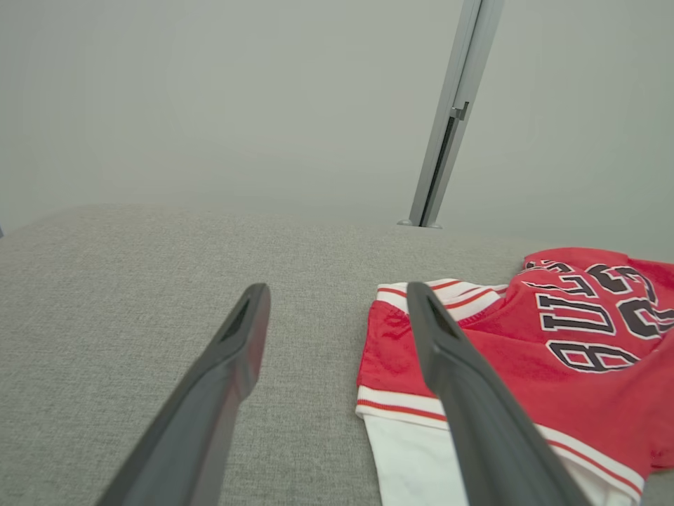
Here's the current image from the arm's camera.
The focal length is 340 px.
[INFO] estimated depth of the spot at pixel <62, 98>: 638 mm.
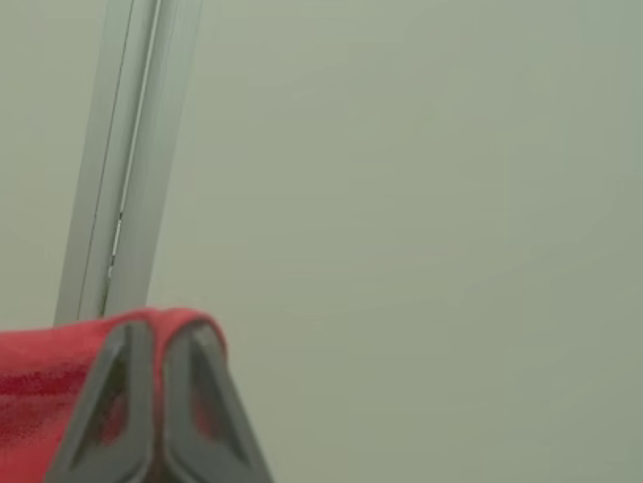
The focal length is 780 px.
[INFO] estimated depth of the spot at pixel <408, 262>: 572 mm.
